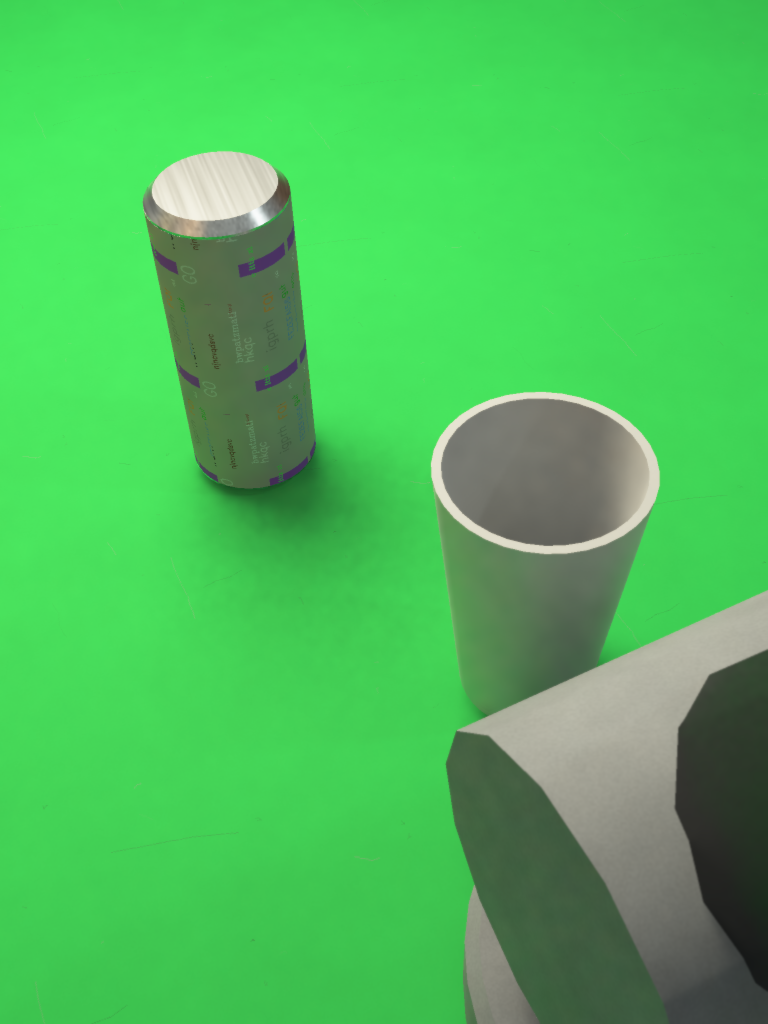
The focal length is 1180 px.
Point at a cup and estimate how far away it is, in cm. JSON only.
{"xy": [543, 499], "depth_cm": 40.8}
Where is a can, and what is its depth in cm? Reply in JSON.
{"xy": [234, 315], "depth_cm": 43.2}
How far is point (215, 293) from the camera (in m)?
0.424
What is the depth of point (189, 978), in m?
0.364
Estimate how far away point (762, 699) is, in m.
0.210
